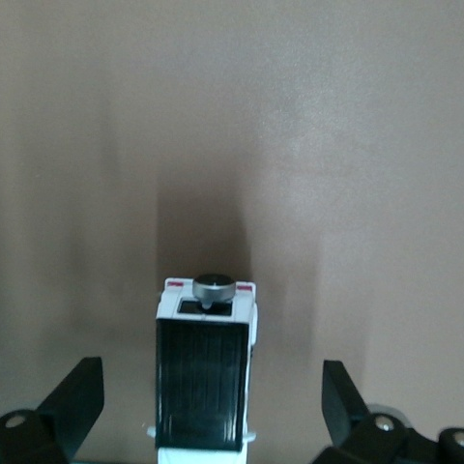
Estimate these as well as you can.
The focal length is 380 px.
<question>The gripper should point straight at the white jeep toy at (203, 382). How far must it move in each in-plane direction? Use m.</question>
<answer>0.006 left and 0.009 down</answer>
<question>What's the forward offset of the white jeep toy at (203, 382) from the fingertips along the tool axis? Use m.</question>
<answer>0.006</answer>
